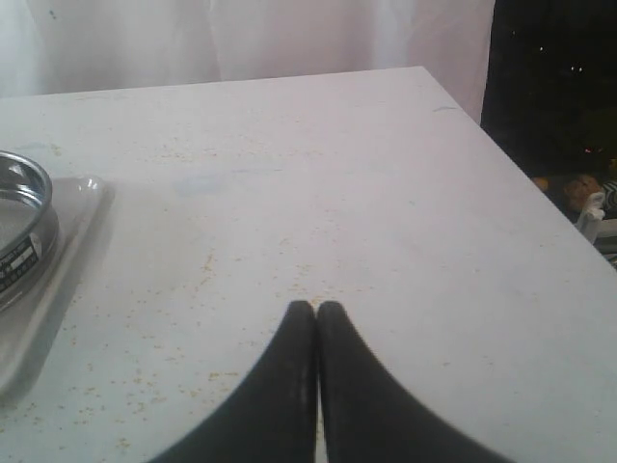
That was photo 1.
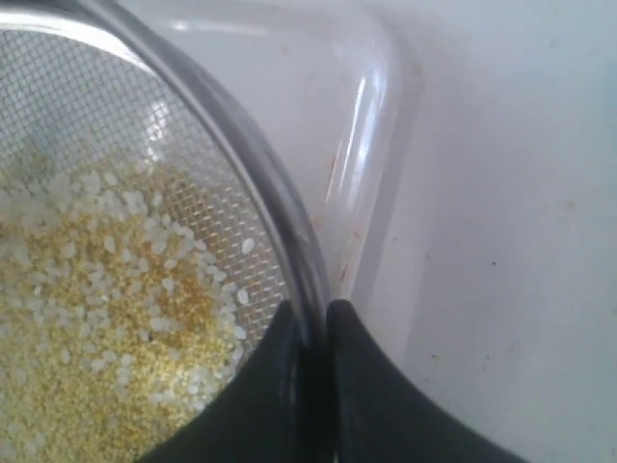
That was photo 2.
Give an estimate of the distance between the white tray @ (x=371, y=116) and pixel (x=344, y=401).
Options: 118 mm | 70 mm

118 mm

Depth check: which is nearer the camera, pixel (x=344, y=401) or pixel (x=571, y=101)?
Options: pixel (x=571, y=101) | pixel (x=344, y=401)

pixel (x=344, y=401)

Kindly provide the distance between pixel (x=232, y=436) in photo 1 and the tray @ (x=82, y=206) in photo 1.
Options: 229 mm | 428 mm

428 mm

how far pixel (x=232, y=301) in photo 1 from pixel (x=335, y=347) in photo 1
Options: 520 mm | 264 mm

264 mm

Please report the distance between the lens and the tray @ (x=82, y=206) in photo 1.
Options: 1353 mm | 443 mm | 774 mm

443 mm

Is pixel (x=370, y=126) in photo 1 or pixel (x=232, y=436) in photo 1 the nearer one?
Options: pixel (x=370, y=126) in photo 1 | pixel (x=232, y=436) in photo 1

pixel (x=232, y=436) in photo 1

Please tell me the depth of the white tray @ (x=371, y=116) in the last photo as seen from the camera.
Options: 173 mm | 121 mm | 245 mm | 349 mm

173 mm

